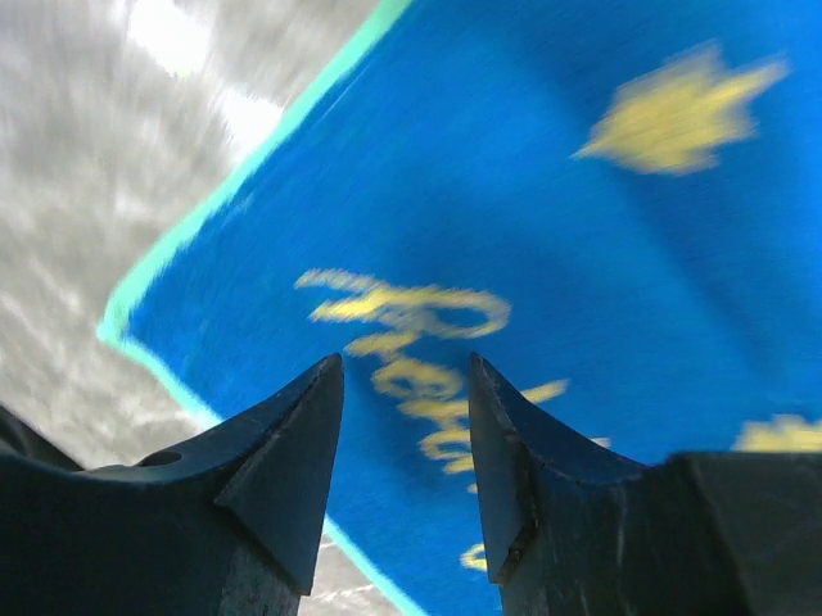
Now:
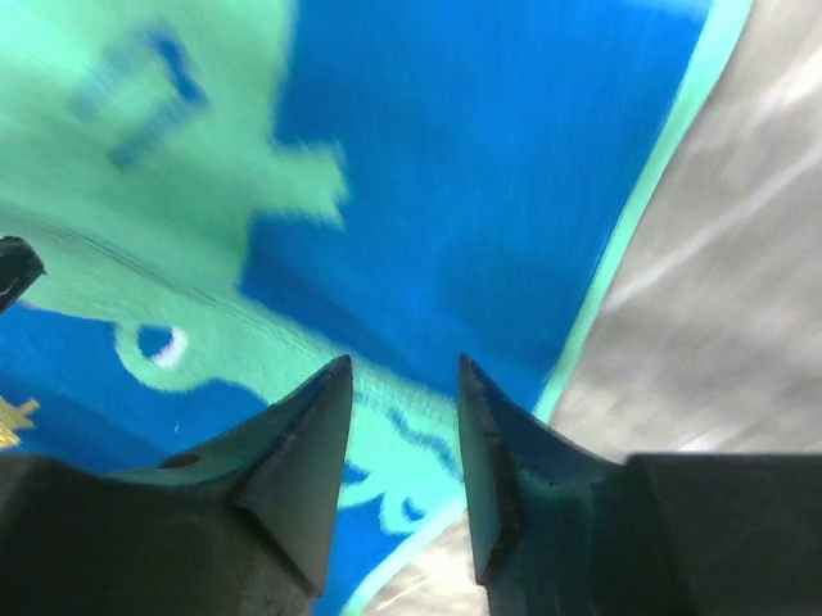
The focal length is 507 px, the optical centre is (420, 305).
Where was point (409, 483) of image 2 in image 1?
out of view
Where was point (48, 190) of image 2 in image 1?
out of view
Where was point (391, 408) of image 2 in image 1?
out of view
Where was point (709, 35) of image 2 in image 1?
out of view
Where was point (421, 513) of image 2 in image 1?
out of view
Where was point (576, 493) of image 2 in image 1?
on the gripper
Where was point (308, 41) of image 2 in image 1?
out of view
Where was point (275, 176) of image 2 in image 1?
out of view
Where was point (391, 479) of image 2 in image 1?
out of view
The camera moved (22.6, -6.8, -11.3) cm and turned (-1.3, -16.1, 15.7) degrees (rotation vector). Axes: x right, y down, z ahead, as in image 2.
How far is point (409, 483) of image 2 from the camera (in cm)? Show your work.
In image 1: out of view, so can't triangulate
Depth by eye: about 22.9 cm
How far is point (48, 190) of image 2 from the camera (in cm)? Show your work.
In image 1: out of view, so can't triangulate
Depth by eye: about 20.8 cm
